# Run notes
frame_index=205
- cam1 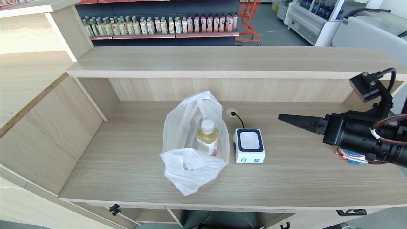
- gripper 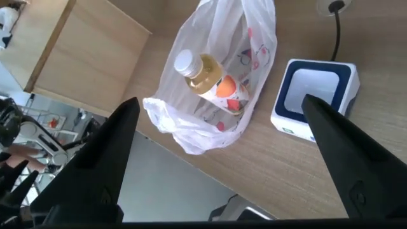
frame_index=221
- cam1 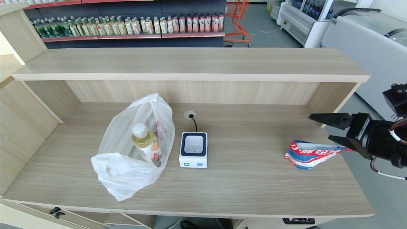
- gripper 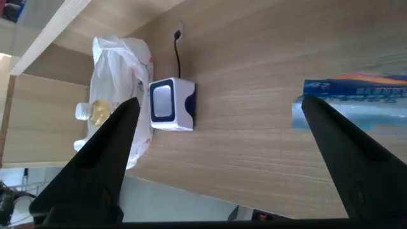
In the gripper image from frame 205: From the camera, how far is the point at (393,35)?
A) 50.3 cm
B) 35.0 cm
B)
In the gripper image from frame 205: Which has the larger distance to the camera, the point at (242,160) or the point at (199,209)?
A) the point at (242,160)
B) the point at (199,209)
B)
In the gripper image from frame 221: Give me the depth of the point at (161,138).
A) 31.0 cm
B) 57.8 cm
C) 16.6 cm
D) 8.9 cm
B)
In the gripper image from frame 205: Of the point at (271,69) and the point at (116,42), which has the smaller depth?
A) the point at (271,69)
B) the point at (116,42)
A)
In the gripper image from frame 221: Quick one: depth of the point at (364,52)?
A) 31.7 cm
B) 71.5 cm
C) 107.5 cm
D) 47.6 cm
A)
